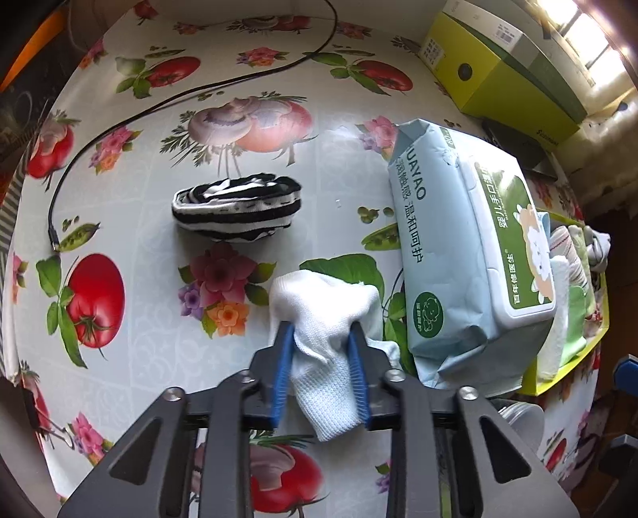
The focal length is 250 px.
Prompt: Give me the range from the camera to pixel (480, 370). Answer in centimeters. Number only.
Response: 10.8

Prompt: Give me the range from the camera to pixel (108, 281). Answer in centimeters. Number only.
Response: 12.1

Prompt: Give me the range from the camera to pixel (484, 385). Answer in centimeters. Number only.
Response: 11.1

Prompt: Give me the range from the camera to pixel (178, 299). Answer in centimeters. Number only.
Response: 12.8

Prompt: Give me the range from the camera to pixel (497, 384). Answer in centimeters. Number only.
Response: 11.3

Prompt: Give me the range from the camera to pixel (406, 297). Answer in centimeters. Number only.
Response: 13.7

